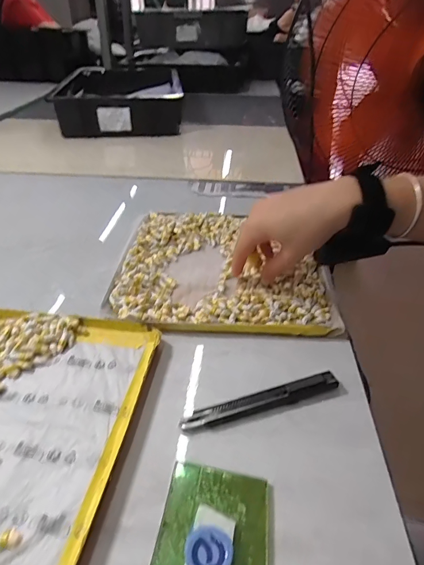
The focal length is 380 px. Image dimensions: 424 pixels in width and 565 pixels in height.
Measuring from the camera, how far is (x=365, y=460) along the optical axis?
0.269 meters

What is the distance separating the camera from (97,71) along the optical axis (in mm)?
1093

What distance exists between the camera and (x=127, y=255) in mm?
458

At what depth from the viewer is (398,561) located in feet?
0.710

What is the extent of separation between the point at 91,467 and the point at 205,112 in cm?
119.4

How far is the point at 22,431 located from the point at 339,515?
227 millimetres

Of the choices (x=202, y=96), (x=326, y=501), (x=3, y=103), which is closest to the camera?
(x=326, y=501)

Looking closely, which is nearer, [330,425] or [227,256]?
[330,425]

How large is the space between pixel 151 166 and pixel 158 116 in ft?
0.378

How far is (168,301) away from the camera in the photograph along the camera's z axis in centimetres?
40.1

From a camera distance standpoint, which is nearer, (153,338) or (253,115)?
(153,338)

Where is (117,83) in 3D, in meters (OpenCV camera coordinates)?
(-0.277, -0.583, 1.116)

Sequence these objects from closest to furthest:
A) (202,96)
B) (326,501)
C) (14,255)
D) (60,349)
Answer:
(326,501)
(60,349)
(14,255)
(202,96)

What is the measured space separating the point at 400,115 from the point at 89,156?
26.48 inches

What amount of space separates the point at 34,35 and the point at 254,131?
90.1 centimetres

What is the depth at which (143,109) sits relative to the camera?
34.15 inches

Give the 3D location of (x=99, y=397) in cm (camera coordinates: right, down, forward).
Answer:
(-9.0, 9.3, 30.6)

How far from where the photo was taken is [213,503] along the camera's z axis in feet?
0.794

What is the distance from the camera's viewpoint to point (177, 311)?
1.252ft

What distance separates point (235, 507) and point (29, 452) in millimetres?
150

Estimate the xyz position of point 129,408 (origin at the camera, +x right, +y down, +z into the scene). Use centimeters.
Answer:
(-6.5, 9.9, 29.9)

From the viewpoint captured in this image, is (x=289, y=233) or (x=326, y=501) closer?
(x=326, y=501)

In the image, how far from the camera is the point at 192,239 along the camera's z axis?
0.503m
